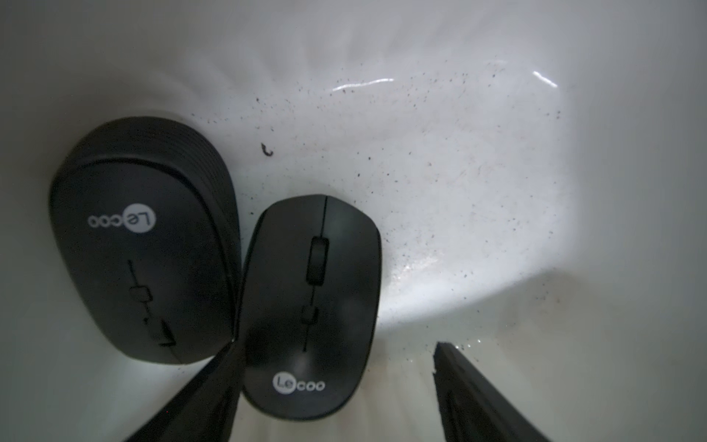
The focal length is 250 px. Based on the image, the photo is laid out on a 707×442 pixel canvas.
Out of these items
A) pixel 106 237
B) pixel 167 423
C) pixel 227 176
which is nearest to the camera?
pixel 167 423

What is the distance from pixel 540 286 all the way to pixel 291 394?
13.2cm

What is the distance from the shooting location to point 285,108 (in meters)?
0.102

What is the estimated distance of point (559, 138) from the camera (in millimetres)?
116

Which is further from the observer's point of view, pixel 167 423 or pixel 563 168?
pixel 563 168

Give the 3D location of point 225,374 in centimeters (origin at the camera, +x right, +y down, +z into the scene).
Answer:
(-3.8, 4.9, 8.1)

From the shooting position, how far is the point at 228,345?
0.292 feet

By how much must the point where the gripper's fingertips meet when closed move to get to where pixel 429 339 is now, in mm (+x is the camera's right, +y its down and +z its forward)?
(45, 11, 34)

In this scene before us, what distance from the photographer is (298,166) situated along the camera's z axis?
10.7 centimetres

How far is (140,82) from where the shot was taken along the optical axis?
0.096 meters

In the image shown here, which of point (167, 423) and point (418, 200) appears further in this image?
point (418, 200)

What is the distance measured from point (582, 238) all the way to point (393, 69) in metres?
0.121

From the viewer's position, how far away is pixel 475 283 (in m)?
0.126

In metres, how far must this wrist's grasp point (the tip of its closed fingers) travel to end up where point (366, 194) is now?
0.062

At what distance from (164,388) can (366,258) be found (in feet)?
0.393

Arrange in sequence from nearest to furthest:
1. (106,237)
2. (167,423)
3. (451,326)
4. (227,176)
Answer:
(167,423)
(106,237)
(227,176)
(451,326)

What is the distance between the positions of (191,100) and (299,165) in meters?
0.048

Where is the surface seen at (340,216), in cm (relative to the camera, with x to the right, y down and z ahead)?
(-0.1, 0.1, 9.5)

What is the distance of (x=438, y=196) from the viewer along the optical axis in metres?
0.114

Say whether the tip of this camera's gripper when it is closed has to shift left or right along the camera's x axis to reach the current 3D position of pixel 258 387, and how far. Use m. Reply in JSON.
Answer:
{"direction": "left", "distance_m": 0.031}

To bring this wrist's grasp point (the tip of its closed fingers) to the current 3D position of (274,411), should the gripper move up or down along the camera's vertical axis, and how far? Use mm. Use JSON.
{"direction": "down", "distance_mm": 19}

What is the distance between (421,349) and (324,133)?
11.3 cm

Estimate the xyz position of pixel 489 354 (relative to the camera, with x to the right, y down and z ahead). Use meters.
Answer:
(0.078, 0.070, 0.131)

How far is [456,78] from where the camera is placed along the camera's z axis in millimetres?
106

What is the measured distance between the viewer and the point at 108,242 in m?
0.083

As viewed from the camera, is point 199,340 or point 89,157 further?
point 199,340
